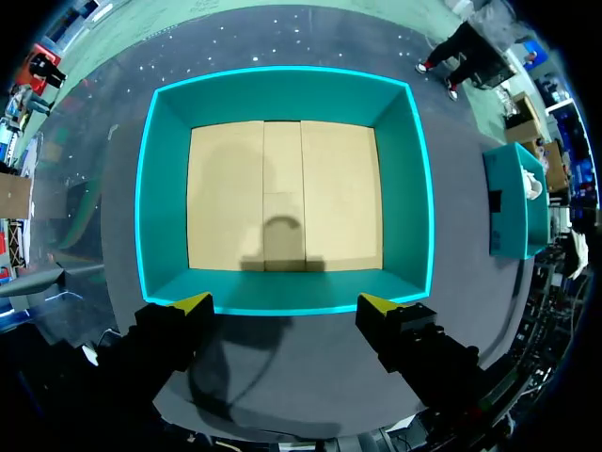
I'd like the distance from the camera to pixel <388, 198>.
12.3 in.
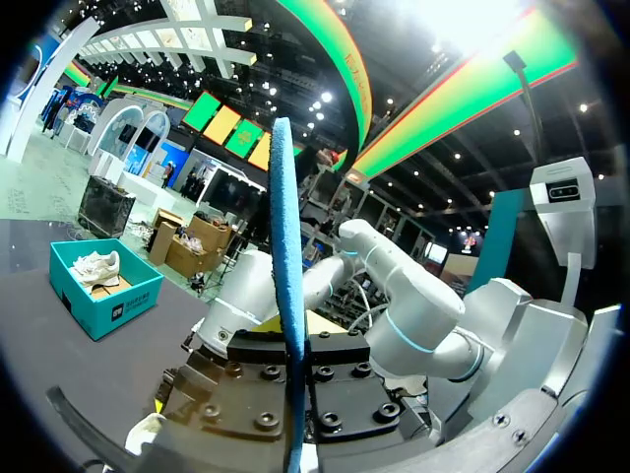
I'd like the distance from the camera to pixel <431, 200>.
255.8 in.
